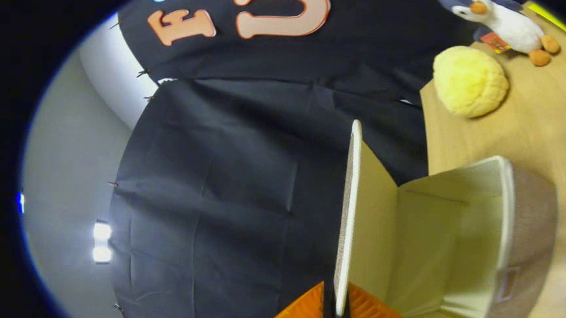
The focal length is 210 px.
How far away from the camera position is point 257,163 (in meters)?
0.866

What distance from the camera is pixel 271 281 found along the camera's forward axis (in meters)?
0.691

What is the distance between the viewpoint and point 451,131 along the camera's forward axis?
1.319 feet

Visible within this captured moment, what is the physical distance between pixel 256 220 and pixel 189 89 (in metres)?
0.880

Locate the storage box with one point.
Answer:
[527, 239]

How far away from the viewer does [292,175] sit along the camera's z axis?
0.829 m

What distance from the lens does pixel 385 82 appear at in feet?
2.516

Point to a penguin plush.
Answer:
(504, 19)

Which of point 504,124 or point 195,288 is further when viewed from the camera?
point 195,288

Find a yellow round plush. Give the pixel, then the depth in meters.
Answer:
(470,80), 0.236 meters

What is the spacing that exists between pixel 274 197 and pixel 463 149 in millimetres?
656

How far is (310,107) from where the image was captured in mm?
886

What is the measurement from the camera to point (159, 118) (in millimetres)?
1045

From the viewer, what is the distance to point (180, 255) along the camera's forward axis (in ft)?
2.531

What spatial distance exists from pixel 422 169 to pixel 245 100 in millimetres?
861

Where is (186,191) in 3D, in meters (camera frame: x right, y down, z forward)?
(-0.430, 0.140, 0.869)

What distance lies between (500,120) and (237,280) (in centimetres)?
99.0

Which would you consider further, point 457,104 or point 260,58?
point 260,58

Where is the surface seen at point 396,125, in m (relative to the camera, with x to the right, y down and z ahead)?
(0.453, -0.174, 0.792)

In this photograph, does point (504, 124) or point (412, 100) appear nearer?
point (504, 124)
